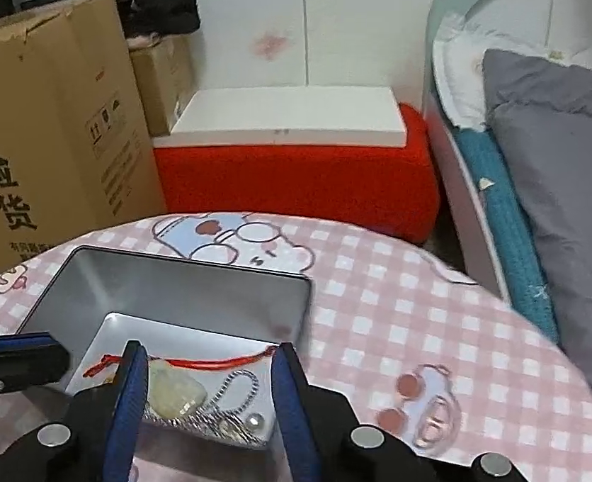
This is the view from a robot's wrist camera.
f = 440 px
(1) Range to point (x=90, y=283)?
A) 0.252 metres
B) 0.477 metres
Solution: A
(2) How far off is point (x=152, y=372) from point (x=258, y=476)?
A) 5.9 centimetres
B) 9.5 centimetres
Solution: B
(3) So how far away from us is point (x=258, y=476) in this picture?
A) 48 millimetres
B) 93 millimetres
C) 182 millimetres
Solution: C
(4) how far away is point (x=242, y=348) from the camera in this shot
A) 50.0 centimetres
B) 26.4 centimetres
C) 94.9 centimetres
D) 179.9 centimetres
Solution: B
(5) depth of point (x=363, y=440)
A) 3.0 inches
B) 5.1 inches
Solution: A
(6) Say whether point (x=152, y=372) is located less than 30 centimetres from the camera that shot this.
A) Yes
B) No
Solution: A
